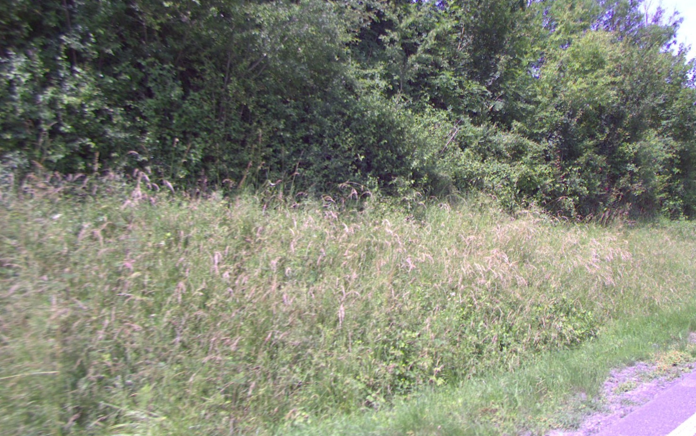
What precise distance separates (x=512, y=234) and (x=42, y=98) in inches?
286

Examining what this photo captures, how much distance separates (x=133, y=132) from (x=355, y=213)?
319 centimetres

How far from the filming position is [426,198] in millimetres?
9329

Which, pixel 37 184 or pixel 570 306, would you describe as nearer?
pixel 37 184

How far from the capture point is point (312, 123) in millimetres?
7884

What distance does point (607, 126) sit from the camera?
41.5 ft

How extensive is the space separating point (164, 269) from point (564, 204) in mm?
10191

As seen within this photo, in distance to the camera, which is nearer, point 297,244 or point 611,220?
point 297,244

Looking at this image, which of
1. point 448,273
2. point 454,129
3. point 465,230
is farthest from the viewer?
point 454,129

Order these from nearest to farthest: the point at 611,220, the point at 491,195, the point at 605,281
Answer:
1. the point at 605,281
2. the point at 491,195
3. the point at 611,220

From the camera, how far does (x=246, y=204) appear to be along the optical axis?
6.17 meters

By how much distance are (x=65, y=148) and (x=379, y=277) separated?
397 cm

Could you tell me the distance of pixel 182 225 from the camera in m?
5.32

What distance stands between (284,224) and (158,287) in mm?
1791

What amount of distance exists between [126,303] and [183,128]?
2818 millimetres

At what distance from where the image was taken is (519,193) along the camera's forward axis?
11.4 m

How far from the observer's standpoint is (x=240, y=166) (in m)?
7.05

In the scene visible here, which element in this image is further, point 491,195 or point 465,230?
point 491,195

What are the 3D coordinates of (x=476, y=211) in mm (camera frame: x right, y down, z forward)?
(2775, -122, 9875)

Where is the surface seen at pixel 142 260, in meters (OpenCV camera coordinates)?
(-2.13, 0.43, 5.01)

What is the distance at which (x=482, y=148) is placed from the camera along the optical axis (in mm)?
11756

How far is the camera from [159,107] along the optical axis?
631cm

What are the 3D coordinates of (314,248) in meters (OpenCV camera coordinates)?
(-0.42, 0.38, 6.01)
